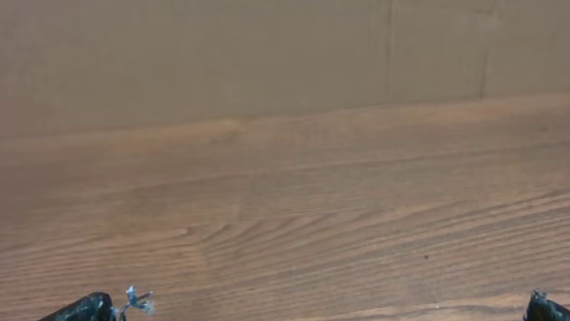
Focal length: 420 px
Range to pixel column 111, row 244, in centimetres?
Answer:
39.6
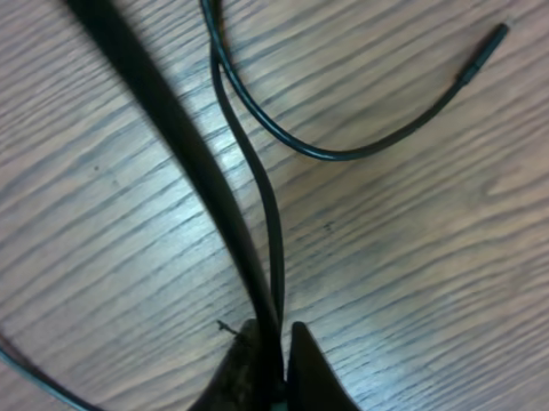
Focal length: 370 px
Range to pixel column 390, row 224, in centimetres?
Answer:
18.4
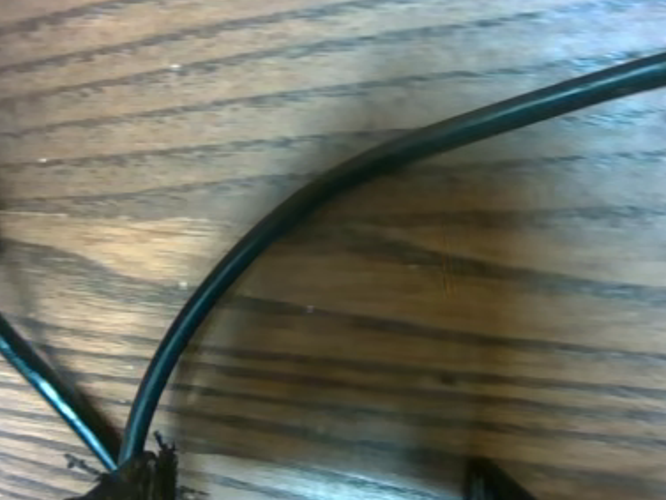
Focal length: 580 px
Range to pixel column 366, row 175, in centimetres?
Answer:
9.5
